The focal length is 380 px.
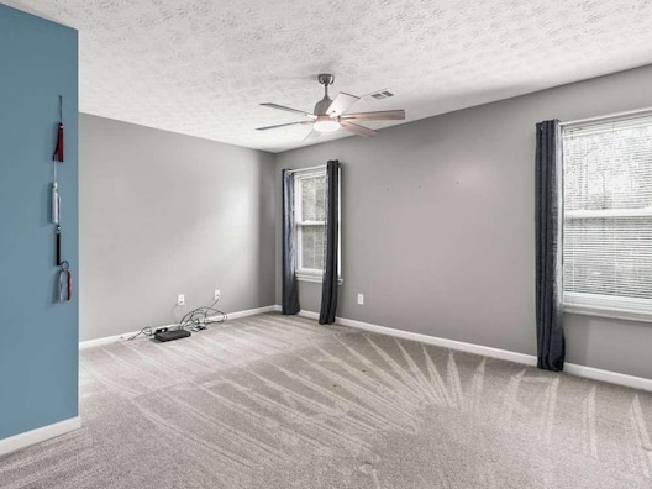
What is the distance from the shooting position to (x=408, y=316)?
4627 mm

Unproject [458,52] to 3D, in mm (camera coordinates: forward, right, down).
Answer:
(2876, 975, -1421)

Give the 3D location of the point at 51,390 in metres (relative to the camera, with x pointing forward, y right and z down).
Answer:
(2.25, -1.69, 0.90)

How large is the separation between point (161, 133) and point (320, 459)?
417 centimetres

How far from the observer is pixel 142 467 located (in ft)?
6.53

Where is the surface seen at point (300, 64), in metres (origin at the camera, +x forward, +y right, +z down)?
(3.00, -0.21, -1.42)

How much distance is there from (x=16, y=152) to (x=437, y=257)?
386 centimetres

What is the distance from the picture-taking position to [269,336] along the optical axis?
4.59 meters

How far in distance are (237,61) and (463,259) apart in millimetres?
2959

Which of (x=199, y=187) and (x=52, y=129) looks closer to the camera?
(x=52, y=129)

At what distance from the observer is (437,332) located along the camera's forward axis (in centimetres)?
438

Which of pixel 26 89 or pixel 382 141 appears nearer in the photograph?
pixel 26 89

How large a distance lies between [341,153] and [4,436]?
446 cm

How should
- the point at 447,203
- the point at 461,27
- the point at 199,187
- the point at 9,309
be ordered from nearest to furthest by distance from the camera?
the point at 9,309, the point at 461,27, the point at 447,203, the point at 199,187

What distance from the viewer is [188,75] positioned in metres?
3.12

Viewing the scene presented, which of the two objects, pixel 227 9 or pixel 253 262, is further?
pixel 253 262

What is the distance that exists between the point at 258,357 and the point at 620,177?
3600 millimetres

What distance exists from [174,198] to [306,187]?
2.01m

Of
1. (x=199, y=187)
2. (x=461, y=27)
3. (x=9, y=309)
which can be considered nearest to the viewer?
(x=9, y=309)

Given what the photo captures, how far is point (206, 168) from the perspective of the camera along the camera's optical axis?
5.19 meters

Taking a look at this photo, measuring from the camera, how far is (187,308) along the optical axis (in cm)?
500

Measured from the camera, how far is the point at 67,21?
2.27 metres

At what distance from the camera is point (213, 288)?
5304mm
